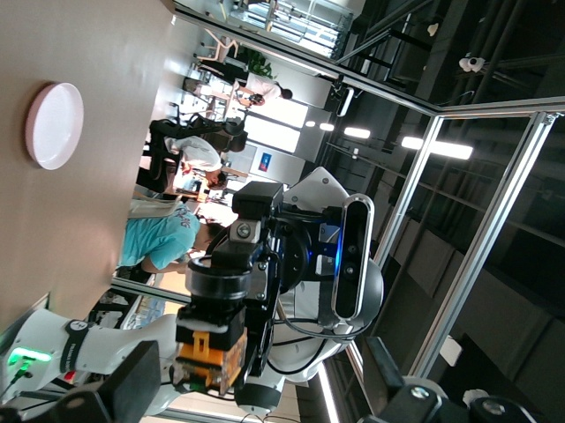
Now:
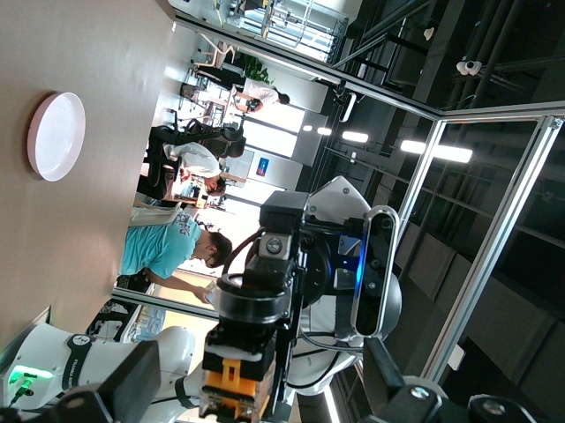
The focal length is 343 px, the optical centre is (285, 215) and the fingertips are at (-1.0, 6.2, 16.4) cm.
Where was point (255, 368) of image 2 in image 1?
[222, 339]
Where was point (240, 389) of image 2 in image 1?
[209, 358]
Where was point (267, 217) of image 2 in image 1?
[239, 204]
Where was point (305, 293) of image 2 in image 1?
[284, 278]
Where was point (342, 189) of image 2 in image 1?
[322, 180]
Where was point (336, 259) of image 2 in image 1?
[317, 246]
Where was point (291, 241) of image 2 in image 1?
[261, 226]
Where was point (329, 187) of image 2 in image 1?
[309, 177]
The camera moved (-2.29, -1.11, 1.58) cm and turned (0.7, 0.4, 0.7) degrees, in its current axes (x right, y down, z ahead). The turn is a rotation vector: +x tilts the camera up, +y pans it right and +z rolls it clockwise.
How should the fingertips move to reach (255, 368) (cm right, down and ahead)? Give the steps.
Same point in image 1: (222, 339)
Lens distortion: small
Without the rotation = (222, 339) rotated by (-0.7, -0.4, -0.7) degrees = (221, 345)
Parallax in x = 221 - 255 = -34 px
Pixels from centre = 221 - 285 = -64 px
Depth = (focal length × move right - pixels from centre × move ahead) / parallax = (343 × (-2.29) - (-64) × 1.58) / (-34) = (-785.47 - (-101.12)) / (-34) = -684.35 / (-34) = 20.1 cm
Right of the camera = (x - centre x) × depth / focal length = (255 - 285) × 20.1 / 343 = -1.8 cm
Down from the camera = (y - centre y) × depth / focal length = (368 - 215) × 20.1 / 343 = 9.0 cm
Offset = (right, down, depth) - fingertips = (-1.8, 9.0, 20.1) - (-1.0, 6.2, 16.4) = (-0.8, 2.8, 3.7) cm
Between the fingers? no
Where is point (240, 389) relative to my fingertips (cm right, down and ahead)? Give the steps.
Same point in image 1: (209, 358)
Lens distortion: small
Without the rotation = (209, 358) rotated by (-0.7, -0.4, -0.7) degrees = (208, 364)
Parallax in x = 208 - 240 = -32 px
Pixels from centre = 208 - 285 = -77 px
Depth = (focal length × move right - pixels from centre × move ahead) / parallax = (343 × (-2.29) - (-77) × 1.58) / (-32) = (-785.47 - (-121.66)) / (-32) = -663.81 / (-32) = 20.7 cm
Right of the camera = (x - centre x) × depth / focal length = (240 - 285) × 20.7 / 343 = -2.7 cm
Down from the camera = (y - centre y) × depth / focal length = (389 - 215) × 20.7 / 343 = 10.5 cm
Offset = (right, down, depth) - fingertips = (-2.7, 10.5, 20.7) - (-1.0, 6.2, 16.4) = (-1.7, 4.3, 4.3) cm
Between the fingers? no
